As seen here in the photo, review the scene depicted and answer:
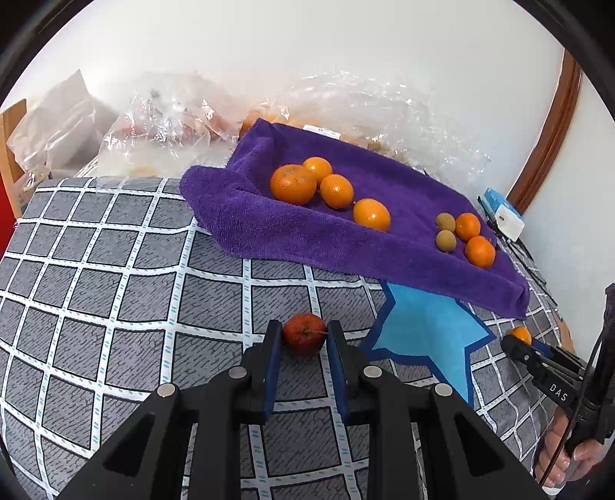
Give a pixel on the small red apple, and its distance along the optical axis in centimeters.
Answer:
(304, 335), 11.1 centimeters

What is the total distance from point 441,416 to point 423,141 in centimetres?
44.6

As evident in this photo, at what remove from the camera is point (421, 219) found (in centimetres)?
27.1

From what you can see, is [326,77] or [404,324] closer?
[404,324]

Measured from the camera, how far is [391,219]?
0.245 meters

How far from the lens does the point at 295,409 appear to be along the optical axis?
4.07 inches

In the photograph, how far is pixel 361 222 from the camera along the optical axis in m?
0.194

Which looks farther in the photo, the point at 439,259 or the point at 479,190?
the point at 479,190

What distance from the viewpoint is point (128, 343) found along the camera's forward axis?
0.097 m

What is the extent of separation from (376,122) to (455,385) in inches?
16.00

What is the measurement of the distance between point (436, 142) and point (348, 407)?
463 millimetres

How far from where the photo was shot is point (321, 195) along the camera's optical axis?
217 millimetres

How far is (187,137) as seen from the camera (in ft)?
0.701

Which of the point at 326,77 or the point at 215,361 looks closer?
the point at 215,361

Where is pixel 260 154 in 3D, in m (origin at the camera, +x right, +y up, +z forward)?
(-0.041, 0.105, 0.200)

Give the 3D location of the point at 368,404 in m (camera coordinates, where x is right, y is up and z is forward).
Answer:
(0.021, -0.046, 0.067)

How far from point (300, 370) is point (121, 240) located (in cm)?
15.3

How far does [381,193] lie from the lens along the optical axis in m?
0.284
